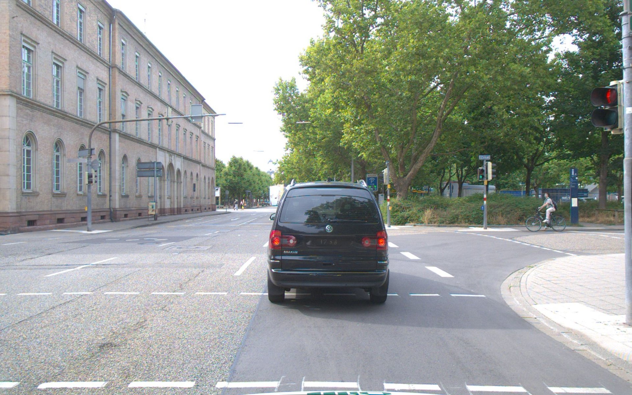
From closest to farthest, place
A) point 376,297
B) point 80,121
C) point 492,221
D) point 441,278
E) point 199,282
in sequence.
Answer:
1. point 376,297
2. point 199,282
3. point 441,278
4. point 492,221
5. point 80,121

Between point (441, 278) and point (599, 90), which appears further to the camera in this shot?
point (441, 278)

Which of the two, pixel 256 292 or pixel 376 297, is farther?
pixel 256 292

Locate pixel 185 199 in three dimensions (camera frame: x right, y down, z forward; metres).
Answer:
(-14.62, 0.59, 57.38)

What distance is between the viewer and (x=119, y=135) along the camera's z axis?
36.8 meters

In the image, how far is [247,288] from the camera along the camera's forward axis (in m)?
8.82

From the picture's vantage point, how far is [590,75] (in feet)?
88.1

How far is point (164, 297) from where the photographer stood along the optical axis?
7980mm

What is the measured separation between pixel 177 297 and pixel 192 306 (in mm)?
837

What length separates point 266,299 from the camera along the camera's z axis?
26.3ft

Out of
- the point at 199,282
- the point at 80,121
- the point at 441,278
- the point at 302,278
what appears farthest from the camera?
the point at 80,121

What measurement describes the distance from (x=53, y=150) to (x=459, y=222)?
71.5 ft

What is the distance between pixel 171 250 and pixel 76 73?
65.3 ft

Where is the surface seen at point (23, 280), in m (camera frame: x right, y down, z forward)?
(-5.45, 1.51, 9.74)

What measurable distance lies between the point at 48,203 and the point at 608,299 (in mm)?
26467

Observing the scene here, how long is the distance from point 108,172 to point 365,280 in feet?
106

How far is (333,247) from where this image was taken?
6.93 metres

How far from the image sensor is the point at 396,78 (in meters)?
28.2

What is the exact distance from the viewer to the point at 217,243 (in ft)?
57.1

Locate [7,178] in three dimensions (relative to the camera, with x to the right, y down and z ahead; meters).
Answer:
(-13.87, -0.68, 23.47)

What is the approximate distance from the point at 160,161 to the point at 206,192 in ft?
79.0

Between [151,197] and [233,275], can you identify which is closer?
[233,275]

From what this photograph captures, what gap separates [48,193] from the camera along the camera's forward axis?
88.9 feet
